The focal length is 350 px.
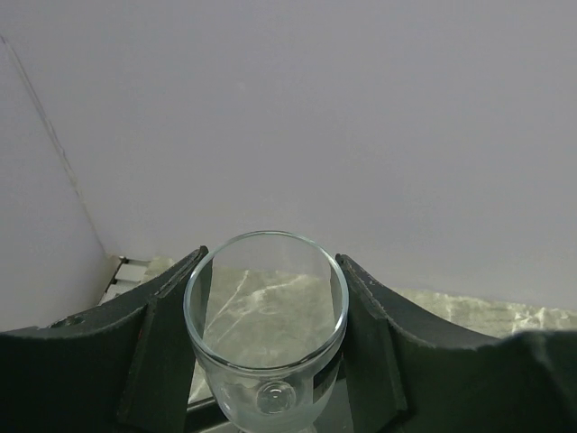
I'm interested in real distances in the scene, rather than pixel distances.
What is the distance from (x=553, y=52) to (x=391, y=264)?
0.746 ft

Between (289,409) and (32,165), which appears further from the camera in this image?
(32,165)

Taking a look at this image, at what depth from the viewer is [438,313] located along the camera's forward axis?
378 mm

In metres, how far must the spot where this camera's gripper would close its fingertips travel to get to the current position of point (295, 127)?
0.157

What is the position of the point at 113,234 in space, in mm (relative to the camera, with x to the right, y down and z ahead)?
(-200, 17, 402)

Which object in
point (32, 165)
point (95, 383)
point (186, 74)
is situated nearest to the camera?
point (95, 383)

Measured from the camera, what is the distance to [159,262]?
0.410 metres

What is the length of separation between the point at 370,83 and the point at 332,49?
3.6cm

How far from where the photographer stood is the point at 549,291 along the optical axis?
14.73 inches

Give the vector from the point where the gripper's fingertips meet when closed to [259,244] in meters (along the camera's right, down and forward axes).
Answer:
(-0.006, -0.006, 0.003)

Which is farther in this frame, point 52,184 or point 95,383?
point 52,184

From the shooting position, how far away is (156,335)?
8.8 cm

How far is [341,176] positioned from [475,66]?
126mm

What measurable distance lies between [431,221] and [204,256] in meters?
0.252

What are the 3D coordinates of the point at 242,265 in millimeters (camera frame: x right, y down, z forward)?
(-20, 21, 157)

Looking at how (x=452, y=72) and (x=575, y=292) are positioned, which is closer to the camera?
(x=452, y=72)

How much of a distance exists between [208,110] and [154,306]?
22.0cm

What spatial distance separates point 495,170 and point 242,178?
0.212 m

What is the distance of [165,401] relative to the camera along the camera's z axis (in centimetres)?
9.5

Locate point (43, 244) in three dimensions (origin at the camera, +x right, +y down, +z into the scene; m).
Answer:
(-0.223, 0.023, 0.320)

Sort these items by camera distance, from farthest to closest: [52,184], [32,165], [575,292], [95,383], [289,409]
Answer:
[575,292] > [52,184] > [32,165] > [289,409] > [95,383]

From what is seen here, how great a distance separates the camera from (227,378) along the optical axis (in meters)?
0.114

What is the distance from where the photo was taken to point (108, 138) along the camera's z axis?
0.310m

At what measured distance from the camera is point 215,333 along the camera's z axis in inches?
6.06

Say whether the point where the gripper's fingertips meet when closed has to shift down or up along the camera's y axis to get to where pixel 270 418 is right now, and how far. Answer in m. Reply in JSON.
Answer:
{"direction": "down", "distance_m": 0.055}

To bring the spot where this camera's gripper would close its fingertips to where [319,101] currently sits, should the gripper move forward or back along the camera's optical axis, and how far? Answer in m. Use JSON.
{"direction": "forward", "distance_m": 0.111}

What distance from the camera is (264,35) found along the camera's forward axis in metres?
0.232
